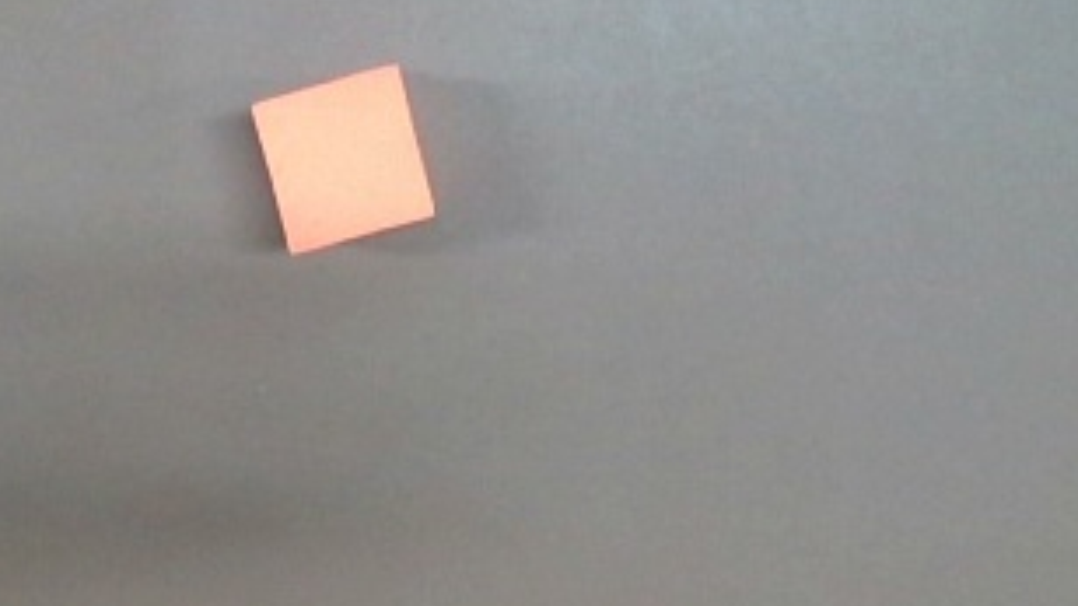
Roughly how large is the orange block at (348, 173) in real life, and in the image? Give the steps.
Real size ≈ 5.9 cm
Edges: (325, 85), (365, 234)
Size in the image = √((365 - 325)² + (234 - 85)²) = 154 px
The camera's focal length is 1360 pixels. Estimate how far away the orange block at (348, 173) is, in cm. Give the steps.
Distance = focal length × real size / size in the image = 1360 × 5.9 / 154 = 52.1 cm
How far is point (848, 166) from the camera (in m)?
0.572
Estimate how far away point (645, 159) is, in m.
0.578
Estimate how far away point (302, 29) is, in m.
0.574
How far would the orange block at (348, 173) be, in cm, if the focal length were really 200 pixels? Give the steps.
Distance = focal length × real size / size in the image = 200 × 5.9 / 154 = 7.7 cm
